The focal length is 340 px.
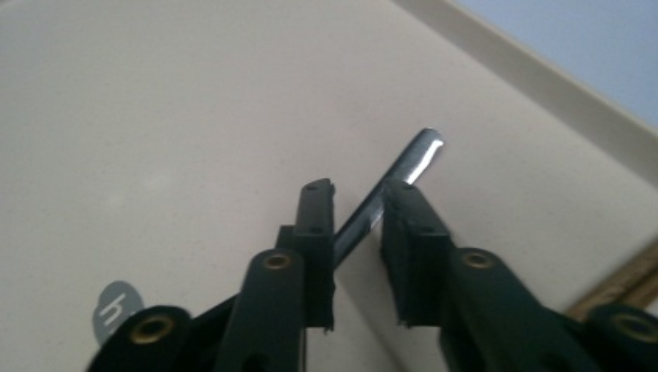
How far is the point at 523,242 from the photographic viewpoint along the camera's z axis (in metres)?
0.111

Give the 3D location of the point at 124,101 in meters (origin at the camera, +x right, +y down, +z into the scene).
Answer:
(-0.104, -0.043, 0.171)

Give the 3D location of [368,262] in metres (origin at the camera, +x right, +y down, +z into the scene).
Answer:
(0.014, 0.026, 0.116)

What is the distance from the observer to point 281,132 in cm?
14.6

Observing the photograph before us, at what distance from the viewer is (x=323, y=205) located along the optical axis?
0.087m

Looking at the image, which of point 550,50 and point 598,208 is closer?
point 598,208

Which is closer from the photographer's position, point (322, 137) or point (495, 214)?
point (495, 214)

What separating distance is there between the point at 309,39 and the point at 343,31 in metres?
0.018

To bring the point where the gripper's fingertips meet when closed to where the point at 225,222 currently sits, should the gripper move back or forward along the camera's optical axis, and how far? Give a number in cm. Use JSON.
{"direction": "forward", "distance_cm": 1.8}

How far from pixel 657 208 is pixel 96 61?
0.862ft

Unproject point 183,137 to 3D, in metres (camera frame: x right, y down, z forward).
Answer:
(-0.066, -0.022, 0.154)

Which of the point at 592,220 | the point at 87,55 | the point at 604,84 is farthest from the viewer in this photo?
the point at 87,55

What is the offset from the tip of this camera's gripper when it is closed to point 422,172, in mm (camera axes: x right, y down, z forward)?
(27, -11, 15)

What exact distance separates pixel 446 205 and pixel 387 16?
0.344 feet

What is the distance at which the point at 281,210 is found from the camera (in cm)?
12.9

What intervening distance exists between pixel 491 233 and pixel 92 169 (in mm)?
169

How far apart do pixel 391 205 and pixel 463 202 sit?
1.79 inches

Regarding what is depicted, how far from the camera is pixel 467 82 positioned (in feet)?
0.468

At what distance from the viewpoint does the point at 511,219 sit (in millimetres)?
115

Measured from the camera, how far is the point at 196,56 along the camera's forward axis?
7.01 inches

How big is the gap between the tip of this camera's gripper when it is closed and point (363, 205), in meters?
0.012

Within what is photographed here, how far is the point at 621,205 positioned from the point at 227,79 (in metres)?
0.168

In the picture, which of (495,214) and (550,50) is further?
(550,50)

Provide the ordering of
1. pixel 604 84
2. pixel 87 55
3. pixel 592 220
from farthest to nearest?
pixel 87 55 > pixel 604 84 > pixel 592 220

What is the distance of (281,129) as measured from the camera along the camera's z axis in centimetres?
14.7

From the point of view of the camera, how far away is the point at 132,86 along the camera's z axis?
175mm

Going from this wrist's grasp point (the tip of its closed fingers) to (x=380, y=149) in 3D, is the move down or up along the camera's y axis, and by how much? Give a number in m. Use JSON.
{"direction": "up", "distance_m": 0.021}
